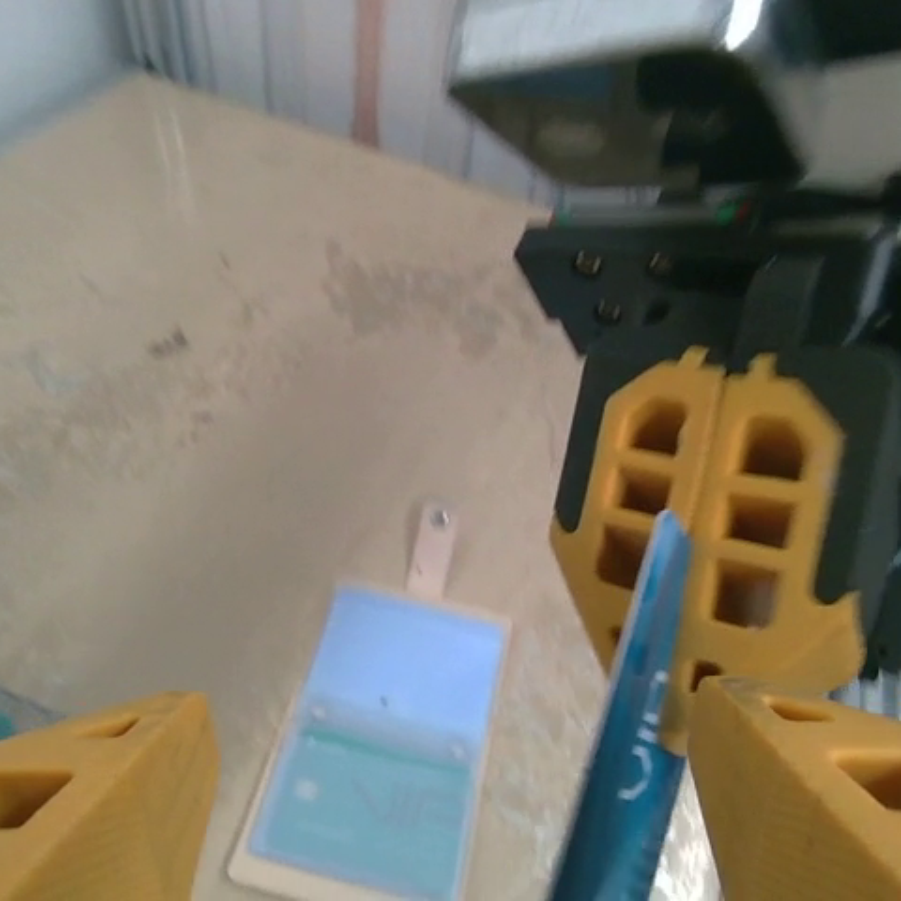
Seen from the camera, does reaching the teal card near [370, 817] from its left put the hand between the blue card near [635, 731] and the teal card near [370, 817]?
no
Imagine walking toward the camera from a point far beyond both objects along its line of sight. Which would you reach second, the blue card near [635, 731] or the teal card near [370, 817]?
the blue card
If I pad the canvas so the blue card near [635, 731] ends up centred, which side needs no padding, left or right?
left
Suppose a lens blur is added that grows stronger with distance from the camera. Which of the blue card near [635, 731] or the teal card near [370, 817] would be more blurred?
the teal card
